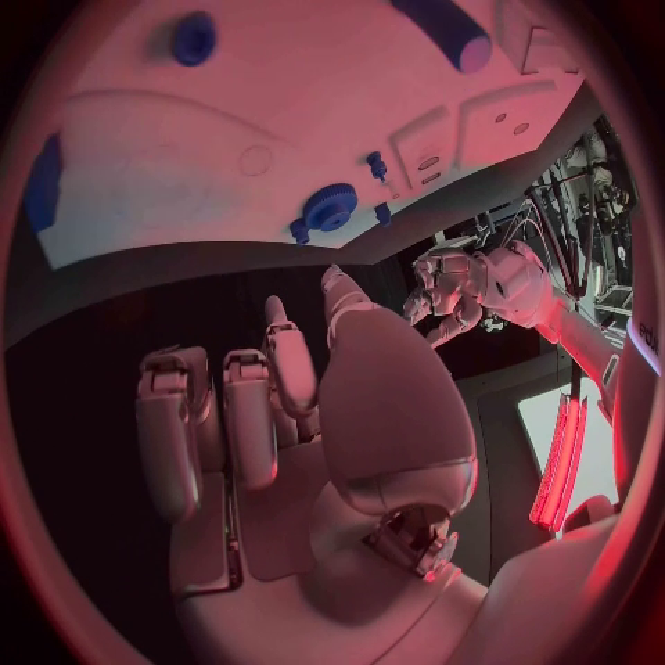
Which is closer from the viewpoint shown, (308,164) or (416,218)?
(308,164)

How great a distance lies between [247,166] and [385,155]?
0.119 meters

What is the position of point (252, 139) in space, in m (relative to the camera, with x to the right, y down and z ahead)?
(-0.043, -0.090, 0.080)

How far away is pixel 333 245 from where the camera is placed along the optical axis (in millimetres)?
329

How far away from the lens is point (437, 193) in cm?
24.3

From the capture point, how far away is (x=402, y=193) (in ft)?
0.701

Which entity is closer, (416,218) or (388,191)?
(388,191)

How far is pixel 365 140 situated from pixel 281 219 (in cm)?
10.5

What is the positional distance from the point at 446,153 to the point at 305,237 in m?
0.172

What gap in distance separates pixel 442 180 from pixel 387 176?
0.338ft

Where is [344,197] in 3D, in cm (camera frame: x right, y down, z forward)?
(1.6, -10.7, 16.5)

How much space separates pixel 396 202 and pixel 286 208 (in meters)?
0.172

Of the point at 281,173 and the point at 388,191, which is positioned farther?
the point at 388,191

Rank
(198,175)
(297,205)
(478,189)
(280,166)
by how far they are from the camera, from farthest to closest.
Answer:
(478,189)
(297,205)
(280,166)
(198,175)

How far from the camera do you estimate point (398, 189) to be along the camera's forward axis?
0.657 feet

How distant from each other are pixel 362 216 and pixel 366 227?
0.179ft

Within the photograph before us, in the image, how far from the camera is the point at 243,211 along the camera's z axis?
0.138 metres

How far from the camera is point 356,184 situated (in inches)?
6.69

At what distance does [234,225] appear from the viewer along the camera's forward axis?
150 millimetres

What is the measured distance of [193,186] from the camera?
87 mm

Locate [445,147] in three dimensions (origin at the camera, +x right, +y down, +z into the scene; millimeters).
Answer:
(113, -144, 124)

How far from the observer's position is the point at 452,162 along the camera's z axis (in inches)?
6.05

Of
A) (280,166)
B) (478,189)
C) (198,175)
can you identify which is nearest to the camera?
(198,175)
